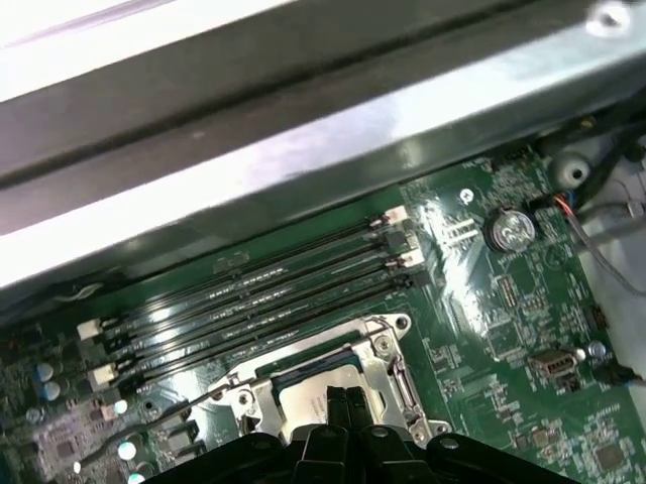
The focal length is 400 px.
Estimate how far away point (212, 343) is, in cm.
18.8
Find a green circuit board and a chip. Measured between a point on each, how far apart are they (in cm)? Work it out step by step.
Green circuit board: at (492, 308), depth ≈ 19.6 cm
Chip: at (609, 456), depth ≈ 19.6 cm
Difference in the image plane ≈ 9.5 cm
Depth difference = 19.6 - 19.6 = 0.0 cm
Total distance = √(difference in the image plane² + depth difference²) = √(9.5² + 0.0²) = 9.5 cm
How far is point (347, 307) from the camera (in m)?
0.191
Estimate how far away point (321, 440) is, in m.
0.105
